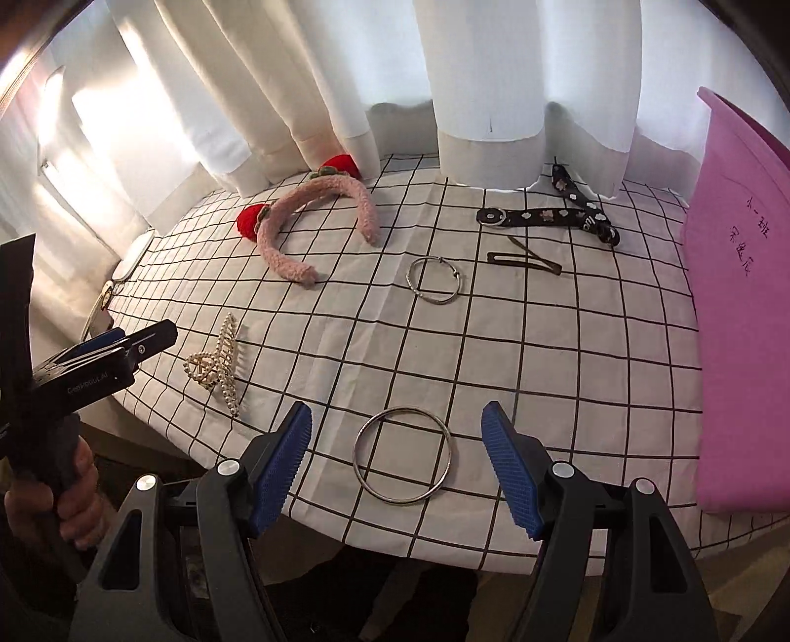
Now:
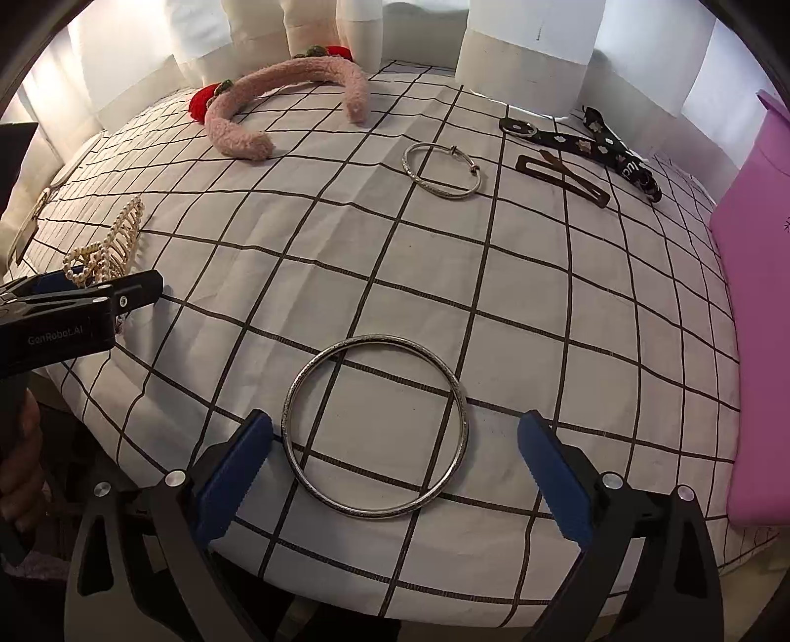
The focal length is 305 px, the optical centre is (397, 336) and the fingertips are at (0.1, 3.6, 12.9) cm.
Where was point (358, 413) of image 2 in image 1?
[393, 447]
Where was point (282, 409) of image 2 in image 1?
[352, 449]
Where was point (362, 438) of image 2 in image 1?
[396, 460]
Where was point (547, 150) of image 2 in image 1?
[514, 233]
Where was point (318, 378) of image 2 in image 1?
[371, 430]
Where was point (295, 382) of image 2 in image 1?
[358, 435]
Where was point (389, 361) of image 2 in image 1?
[408, 419]
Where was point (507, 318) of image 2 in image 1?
[477, 383]
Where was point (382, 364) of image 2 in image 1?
[405, 421]
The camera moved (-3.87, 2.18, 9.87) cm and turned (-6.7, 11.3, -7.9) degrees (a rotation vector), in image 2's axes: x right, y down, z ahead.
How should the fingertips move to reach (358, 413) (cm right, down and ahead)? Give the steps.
In image 1: (393, 447)
Lens distortion: small
Without the rotation = (393, 447) rotated by (6.7, -11.3, 7.9) degrees = (320, 405)
Parallax in x = 320 - 358 = -38 px
Pixels from centre = 320 - 397 = -77 px
Depth = (focal length * move right - pixels from centre * move ahead) / parallax = (305 * (-3.87) - (-77) * 9.87) / (-38) = (-1180.35 - (-759.99)) / (-38) = -420.36 / (-38) = 11.1 cm
Right of the camera = (x - centre x) * depth / focal length = (358 - 397) * 11.1 / 305 = -1.4 cm
Down from the camera = (y - centre y) * depth / focal length = (413 - 336) * 11.1 / 305 = 2.8 cm
From the fingertips = (right, down, depth) - fingertips = (-1.4, 2.8, 11.1) - (0.1, 3.6, 12.9) = (-1.5, -0.8, -1.8) cm
Between the fingers? maybe
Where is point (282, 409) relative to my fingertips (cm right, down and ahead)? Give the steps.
In image 1: (352, 449)
Lens distortion: small
Without the rotation = (352, 449) rotated by (6.7, -11.3, 7.9) degrees = (277, 403)
Parallax in y = 403 - 409 = -6 px, too small to triangulate
Depth by eye: about 11.3 cm
Right of the camera: about -4.6 cm
Down from the camera: about 2.9 cm
From the fingertips = (right, down, depth) - fingertips = (-4.6, 2.9, 11.3) - (0.1, 3.6, 12.9) = (-4.7, -0.7, -1.6) cm
Between the fingers? maybe
